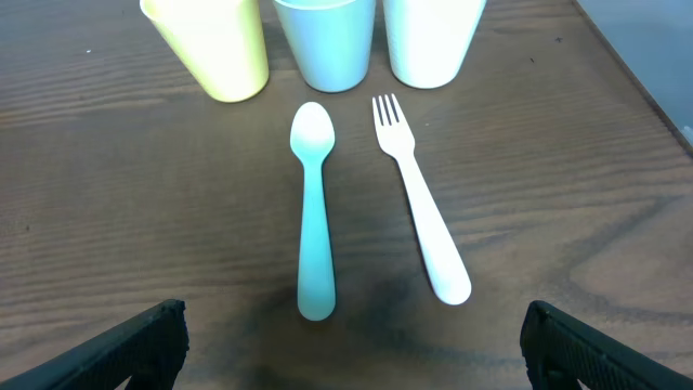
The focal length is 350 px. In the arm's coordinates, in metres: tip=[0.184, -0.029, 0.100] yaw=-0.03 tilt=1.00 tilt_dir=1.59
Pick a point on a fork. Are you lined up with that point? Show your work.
Fork: pixel (448, 276)
Spot straight below the gripper: (360, 363)
Offset right in the image ≈ 0.052 m
Offset up in the image ≈ 0.046 m
Image right, in the arm's axes = (cos(yaw), sin(yaw)) = (cos(-0.03), sin(-0.03)) = (1.000, -0.030)
Image up, in the arm's axes = (-sin(yaw), cos(yaw)) = (0.030, 1.000)
Move = offset right × image right + offset up × image up = 0.052 × (1.000, -0.030) + 0.046 × (0.030, 1.000) = (0.053, 0.044) m
New position = tip + move = (0.184, -0.029) + (0.053, 0.044) = (0.237, 0.015) m
Length of the move = √(0.053² + 0.044²) = 0.069 m
Lined up (within 0.02 m)? 0.069 ≥ 0.02, so no
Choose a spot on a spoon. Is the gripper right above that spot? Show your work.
Spoon: pixel (311, 128)
Spot straight below the gripper: (360, 363)
Offset right in the image ≈ -0.036 m
Offset up in the image ≈ 0.160 m
Image right, in the arm's axes = (cos(yaw), sin(yaw)) = (cos(-0.03), sin(-0.03)) = (1.000, -0.030)
Image up, in the arm's axes = (-sin(yaw), cos(yaw)) = (0.030, 1.000)
Move = offset right × image right + offset up × image up = -0.036 × (1.000, -0.030) + 0.160 × (0.030, 1.000) = (-0.031, 0.161) m
New position = tip + move = (0.184, -0.029) + (-0.031, 0.161) = (0.153, 0.132) m
Length of the move = √((-0.031)² + 0.161²) = 0.164 m
Lined up (within 0.02 m)? 0.164 ≥ 0.02, so no
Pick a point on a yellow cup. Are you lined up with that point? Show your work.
Yellow cup: pixel (210, 28)
Spot straight below the gripper: (360, 363)
Offset right in the image ≈ -0.094 m
Offset up in the image ≈ 0.189 m
Image right, in the arm's axes = (cos(yaw), sin(yaw)) = (cos(-0.03), sin(-0.03)) = (1.000, -0.030)
Image up, in the arm's axes = (-sin(yaw), cos(yaw)) = (0.030, 1.000)
Move = offset right × image right + offset up × image up = -0.094 × (1.000, -0.030) + 0.189 × (0.030, 1.000) = (-0.088, 0.192) m
New position = tip + move = (0.184, -0.029) + (-0.088, 0.192) = (0.096, 0.163) m
Length of the move = √((-0.088)² + 0.192²) = 0.211 m
Lined up (within 0.02 m)? 0.211 ≥ 0.02, so no
